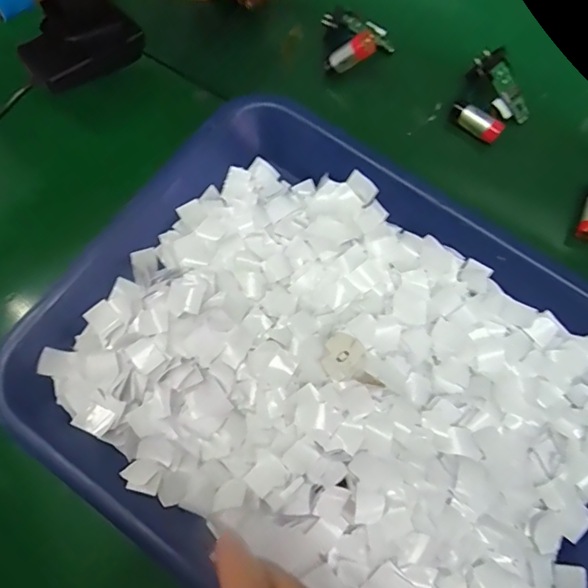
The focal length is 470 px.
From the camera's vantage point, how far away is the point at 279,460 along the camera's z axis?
25.7 cm

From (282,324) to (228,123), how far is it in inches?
5.33

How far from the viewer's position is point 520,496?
0.257 metres

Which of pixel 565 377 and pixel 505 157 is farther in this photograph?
pixel 505 157

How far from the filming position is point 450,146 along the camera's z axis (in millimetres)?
347

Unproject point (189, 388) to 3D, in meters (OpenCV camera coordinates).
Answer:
(-0.057, 0.052, 0.260)

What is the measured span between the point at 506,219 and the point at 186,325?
0.235m

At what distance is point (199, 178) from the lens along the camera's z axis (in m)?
0.301

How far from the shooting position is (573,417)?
0.883 feet

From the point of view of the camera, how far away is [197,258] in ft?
0.950

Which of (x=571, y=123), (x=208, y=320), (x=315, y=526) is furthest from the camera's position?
(x=571, y=123)

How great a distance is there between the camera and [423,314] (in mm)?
283

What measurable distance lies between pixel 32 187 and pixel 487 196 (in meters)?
0.340

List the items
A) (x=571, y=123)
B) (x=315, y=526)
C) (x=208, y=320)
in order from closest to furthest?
(x=315, y=526), (x=208, y=320), (x=571, y=123)

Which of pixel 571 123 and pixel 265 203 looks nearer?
pixel 265 203

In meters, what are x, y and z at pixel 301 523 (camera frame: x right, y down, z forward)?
(0.004, 0.118, 0.244)

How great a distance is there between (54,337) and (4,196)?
153 millimetres

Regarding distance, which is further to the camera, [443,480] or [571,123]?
[571,123]

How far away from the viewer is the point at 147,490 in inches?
9.52

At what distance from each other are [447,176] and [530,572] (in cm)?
25.3

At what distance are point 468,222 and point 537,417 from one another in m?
0.119

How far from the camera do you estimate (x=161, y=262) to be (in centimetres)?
29.4

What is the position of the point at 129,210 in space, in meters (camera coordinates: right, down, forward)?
(-0.098, -0.050, 0.282)
